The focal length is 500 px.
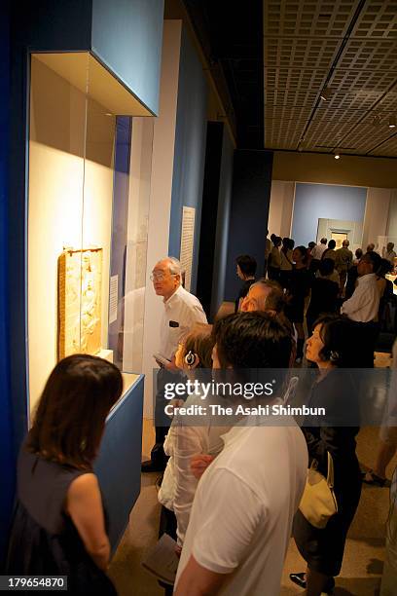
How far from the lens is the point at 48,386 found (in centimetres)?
115

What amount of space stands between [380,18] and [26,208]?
3.85m

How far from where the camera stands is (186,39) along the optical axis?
4.31 m

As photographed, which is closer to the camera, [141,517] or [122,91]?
[122,91]

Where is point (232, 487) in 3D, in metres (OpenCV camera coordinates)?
(0.07, 0.41, 1.10)

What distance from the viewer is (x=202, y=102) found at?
18.2 feet

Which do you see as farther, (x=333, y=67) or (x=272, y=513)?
(x=333, y=67)

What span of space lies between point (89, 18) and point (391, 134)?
9.15 metres

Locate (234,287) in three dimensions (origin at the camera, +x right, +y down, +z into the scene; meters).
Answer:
(0.87, -0.24, 12.01)

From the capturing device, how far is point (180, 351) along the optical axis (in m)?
2.17

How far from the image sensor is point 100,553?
1.11 meters

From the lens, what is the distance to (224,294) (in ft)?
39.4

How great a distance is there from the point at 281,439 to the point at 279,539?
0.75 ft

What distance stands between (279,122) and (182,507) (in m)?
8.07

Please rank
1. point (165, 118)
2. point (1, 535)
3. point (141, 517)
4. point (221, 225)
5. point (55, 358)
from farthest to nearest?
point (221, 225) > point (165, 118) > point (141, 517) > point (55, 358) > point (1, 535)

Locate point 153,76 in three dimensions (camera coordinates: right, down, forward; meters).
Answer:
(-0.22, -1.07, 2.42)

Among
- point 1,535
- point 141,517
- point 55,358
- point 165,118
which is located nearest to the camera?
point 1,535

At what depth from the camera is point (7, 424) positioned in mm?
1667

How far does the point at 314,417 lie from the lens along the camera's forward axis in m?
2.30

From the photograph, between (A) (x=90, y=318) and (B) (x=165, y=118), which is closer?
(A) (x=90, y=318)

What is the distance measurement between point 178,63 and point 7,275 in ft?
10.1

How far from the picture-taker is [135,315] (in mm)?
2945

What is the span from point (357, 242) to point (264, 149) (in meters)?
3.45
